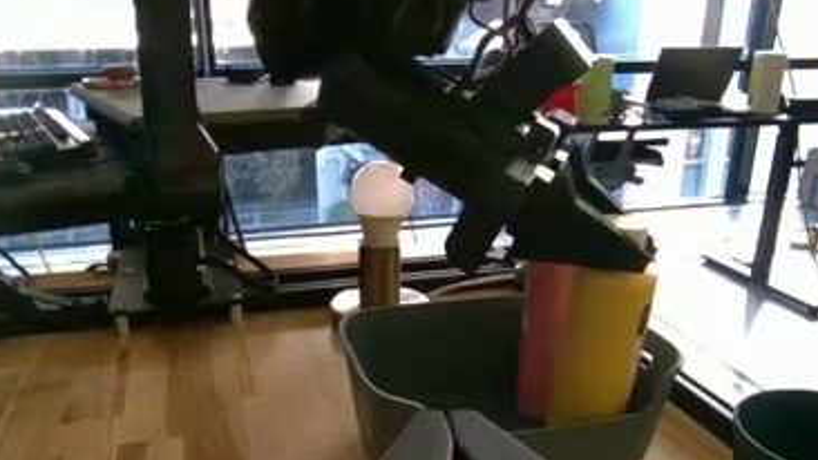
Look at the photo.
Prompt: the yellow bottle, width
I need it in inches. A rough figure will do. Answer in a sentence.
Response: It measures about 3 in.

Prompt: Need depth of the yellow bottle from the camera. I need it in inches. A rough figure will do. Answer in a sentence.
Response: The yellow bottle sits about 17 in away.

